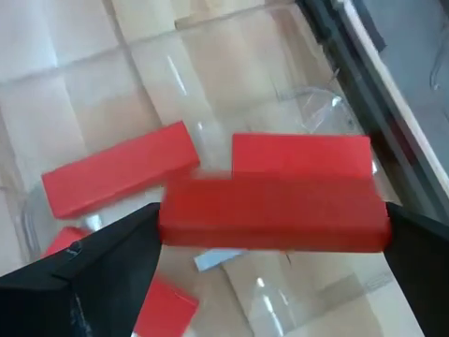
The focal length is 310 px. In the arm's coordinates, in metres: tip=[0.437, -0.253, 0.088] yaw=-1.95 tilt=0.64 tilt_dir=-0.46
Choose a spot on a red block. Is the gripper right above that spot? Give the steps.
Red block: at (273, 215)
Going straight down, the gripper lands at: (277, 217)
Offset right in the picture: about -0.004 m
Offset up in the picture: about -0.001 m
Picture right, in the arm's axes = (cos(yaw), sin(yaw)) = (cos(-1.95), sin(-1.95)) = (-0.370, -0.929)
Picture up, in the arm's axes = (-sin(yaw), cos(yaw)) = (0.929, -0.370)
Move = offset right * picture right + offset up * picture up = -0.004 * (-0.370, -0.929) + (-0.001) * (0.929, -0.370) = (0.001, 0.004) m
Goal = tip + move = (0.437, -0.253) + (0.001, 0.004) = (0.438, -0.249) m
Distance to move = sqrt(0.001^2 + 0.004^2) = 0.004 m
Lined up (within 0.02 m)? 0.004 < 0.02, so yes
